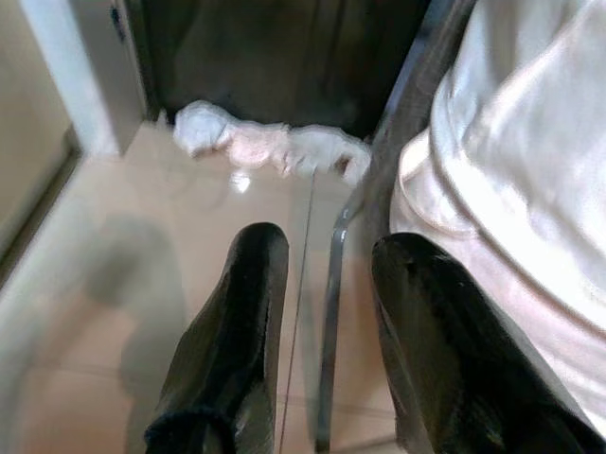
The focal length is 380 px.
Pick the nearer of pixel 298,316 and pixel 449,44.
pixel 449,44

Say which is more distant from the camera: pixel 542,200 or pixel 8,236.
pixel 8,236

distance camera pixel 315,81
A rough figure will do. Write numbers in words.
thirty-five inches

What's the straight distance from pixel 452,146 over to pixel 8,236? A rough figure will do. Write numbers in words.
thirty-four inches

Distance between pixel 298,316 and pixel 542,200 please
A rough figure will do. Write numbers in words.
twenty-four inches

